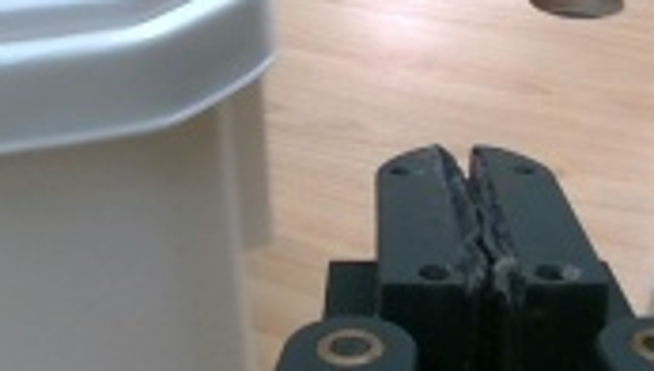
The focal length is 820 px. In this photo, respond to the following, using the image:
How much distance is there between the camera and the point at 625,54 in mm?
367

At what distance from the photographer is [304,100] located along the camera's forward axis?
0.34 meters

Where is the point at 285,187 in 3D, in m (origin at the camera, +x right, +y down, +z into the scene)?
(-0.014, 0.001, 0.294)

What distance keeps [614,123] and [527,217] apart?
0.25 m

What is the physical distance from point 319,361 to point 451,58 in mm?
314

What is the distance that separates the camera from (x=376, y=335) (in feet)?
0.24

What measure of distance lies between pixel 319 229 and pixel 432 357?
196 millimetres

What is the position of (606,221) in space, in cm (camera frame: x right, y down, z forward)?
(9.4, 1.2, 26.8)

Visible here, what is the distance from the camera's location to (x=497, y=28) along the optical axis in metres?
0.40

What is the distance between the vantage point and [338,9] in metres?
0.42

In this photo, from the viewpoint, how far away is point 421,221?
3.43 inches

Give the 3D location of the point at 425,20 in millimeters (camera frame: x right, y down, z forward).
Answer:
(49, -82, 404)

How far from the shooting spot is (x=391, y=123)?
326 mm

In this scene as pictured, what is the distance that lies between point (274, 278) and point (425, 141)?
0.301ft

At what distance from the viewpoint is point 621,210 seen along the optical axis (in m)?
0.27

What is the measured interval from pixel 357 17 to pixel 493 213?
1.100 ft

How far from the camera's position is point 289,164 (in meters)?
0.30
